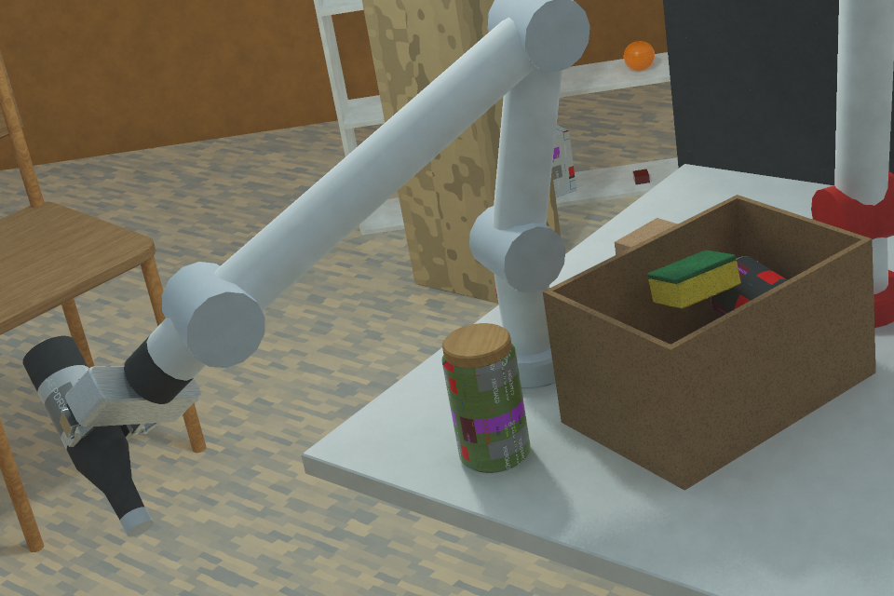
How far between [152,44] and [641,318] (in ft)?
9.939

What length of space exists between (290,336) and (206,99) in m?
1.397

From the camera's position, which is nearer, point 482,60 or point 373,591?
point 482,60

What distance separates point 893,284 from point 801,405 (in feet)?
0.852

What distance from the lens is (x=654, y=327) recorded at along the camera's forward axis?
1.748 metres

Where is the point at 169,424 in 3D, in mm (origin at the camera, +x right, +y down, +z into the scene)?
(-575, 261, 3108)

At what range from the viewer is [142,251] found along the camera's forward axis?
9.100 feet

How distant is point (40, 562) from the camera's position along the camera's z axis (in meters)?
2.742

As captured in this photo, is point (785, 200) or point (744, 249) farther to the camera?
point (785, 200)

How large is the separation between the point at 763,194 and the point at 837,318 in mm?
560

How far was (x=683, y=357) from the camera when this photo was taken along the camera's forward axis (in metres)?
1.499

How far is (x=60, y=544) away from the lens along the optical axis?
2.782m

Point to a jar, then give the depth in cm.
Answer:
[485, 398], 159.5 cm

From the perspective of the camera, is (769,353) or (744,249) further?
(744,249)

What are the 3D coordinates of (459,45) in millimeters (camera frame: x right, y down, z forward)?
(26, -516, 3066)

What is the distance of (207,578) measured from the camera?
261.8cm

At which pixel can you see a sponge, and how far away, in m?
(694, 278), 1.645 m

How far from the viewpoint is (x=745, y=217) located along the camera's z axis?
1769 mm

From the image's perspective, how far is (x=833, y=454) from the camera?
157.7 centimetres
